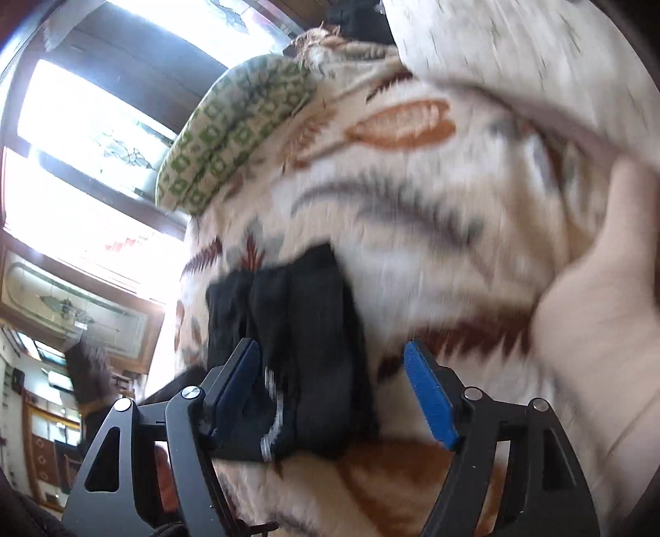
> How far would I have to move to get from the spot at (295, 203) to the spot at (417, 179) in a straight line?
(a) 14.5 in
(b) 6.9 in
(b) 6.9 in
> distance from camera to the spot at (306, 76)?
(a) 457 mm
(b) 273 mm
(a) 457 mm
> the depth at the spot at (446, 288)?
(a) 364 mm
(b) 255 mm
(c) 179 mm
(c) 179 mm
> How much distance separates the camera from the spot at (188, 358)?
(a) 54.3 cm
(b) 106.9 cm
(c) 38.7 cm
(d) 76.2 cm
(c) 38.7 cm
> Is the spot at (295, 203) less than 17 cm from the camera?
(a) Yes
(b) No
(b) No
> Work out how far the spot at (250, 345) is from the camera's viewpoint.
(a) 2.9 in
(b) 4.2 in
(b) 4.2 in
